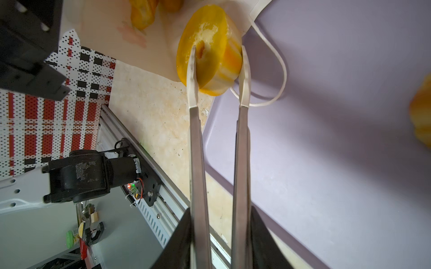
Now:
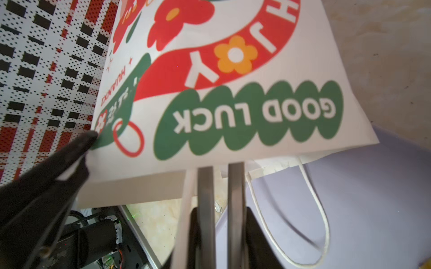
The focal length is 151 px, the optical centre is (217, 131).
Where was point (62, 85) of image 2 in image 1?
[80, 58]
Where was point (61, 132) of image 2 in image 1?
[87, 102]
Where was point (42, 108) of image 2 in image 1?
[70, 80]
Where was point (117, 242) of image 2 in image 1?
[137, 172]
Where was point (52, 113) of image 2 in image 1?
[78, 85]
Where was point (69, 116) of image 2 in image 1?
[91, 88]
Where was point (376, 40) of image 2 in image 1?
out of view
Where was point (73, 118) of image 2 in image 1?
[95, 89]
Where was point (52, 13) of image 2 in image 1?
out of view
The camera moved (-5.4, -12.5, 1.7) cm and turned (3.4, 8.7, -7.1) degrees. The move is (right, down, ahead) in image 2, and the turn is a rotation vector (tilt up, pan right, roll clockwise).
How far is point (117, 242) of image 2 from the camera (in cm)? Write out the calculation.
In image 1: (137, 172)
Lens distortion: small, but non-square pixels can throw off triangulation
Depth ≈ 30.2 cm
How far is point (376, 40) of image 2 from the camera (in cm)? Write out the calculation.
In image 1: out of view, so can't triangulate
Depth ≈ 16.8 cm
